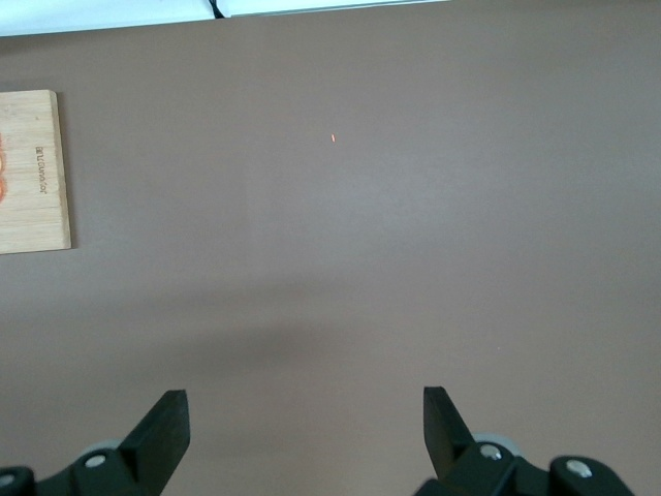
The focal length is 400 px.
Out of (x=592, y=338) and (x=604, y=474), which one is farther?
(x=592, y=338)

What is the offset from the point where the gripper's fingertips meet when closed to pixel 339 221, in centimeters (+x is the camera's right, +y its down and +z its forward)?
(2.0, -10.2, 44.8)

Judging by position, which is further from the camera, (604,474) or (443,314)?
(443,314)

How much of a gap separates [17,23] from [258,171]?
41.1cm

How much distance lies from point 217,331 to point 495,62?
59.1 cm

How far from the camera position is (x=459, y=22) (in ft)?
1.965

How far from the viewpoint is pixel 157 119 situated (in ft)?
1.986

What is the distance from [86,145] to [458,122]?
0.569 metres

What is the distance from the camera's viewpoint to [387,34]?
1.968ft

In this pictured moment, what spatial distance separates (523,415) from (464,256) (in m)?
0.270

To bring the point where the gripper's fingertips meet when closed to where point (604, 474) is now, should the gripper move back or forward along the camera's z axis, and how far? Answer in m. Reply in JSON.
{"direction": "back", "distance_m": 0.071}

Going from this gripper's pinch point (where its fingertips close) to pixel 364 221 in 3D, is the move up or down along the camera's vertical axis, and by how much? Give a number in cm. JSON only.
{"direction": "up", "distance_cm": 10.2}

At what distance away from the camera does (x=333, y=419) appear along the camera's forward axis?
2.051 ft

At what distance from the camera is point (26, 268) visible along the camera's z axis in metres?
0.613

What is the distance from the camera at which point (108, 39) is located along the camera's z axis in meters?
0.600

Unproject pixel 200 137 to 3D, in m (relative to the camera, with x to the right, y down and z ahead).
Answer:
(-0.201, -0.170, 0.607)

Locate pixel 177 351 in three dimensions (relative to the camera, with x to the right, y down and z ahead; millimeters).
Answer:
(-243, 159, 620)

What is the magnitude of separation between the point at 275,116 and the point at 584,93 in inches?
18.57

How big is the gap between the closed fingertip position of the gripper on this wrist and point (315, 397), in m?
0.491

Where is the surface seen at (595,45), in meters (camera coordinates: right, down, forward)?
(0.398, -0.309, 0.600)

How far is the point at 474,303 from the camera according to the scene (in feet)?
2.026

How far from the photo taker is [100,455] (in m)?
0.107

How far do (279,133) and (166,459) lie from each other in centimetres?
53.5

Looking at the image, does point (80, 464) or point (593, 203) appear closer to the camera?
point (80, 464)

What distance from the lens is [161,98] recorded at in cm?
60.4
